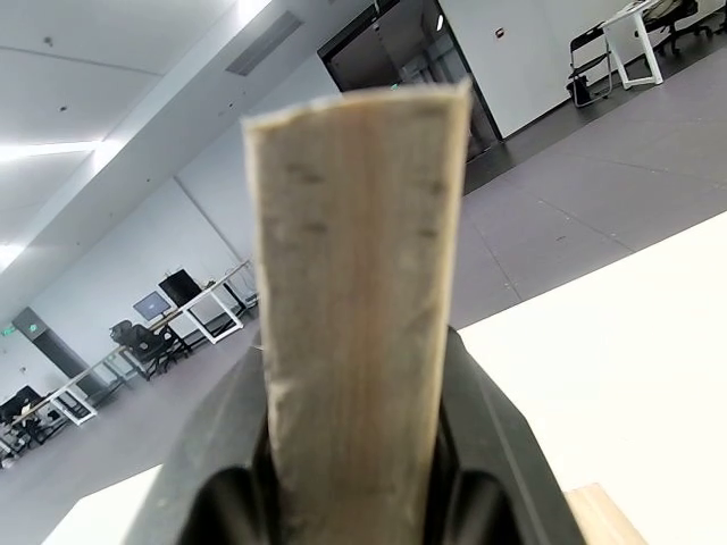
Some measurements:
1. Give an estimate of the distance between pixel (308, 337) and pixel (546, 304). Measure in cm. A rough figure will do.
Around 37 cm, point to point.
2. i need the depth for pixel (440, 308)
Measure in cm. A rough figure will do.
6 cm.
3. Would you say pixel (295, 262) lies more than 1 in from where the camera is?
Yes
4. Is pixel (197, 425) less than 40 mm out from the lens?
No
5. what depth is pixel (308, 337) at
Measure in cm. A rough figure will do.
5 cm.
